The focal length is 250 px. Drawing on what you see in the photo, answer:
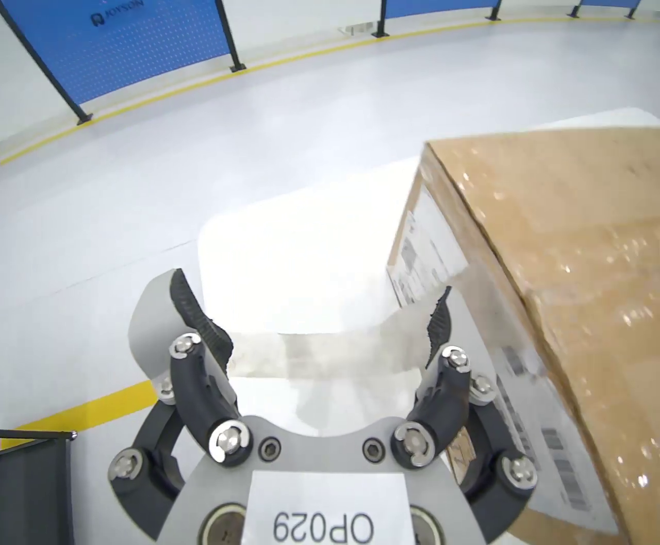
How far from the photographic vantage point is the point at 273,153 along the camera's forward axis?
4.872 ft

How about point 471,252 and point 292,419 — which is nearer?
point 471,252

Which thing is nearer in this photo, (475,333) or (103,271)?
(475,333)

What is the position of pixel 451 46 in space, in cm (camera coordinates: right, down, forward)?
(115.4, -203.8, 201.7)

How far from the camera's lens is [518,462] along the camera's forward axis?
0.065 metres

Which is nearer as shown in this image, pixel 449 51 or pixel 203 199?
pixel 203 199

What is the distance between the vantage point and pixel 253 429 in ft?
0.203

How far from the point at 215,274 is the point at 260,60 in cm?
272.8

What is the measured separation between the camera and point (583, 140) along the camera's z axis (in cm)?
15.9

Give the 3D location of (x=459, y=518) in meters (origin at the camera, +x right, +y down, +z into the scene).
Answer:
(0.029, 0.050, 0.047)

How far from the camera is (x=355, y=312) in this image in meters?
0.285

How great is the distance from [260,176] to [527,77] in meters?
2.190

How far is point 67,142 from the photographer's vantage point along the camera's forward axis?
1.817 meters

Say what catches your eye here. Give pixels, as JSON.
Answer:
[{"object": "clear strip", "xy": [330, 351]}]

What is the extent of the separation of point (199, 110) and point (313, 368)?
7.454ft

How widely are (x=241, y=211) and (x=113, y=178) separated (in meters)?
1.754

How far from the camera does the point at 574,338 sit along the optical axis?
0.100 m

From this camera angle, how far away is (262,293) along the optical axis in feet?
0.993
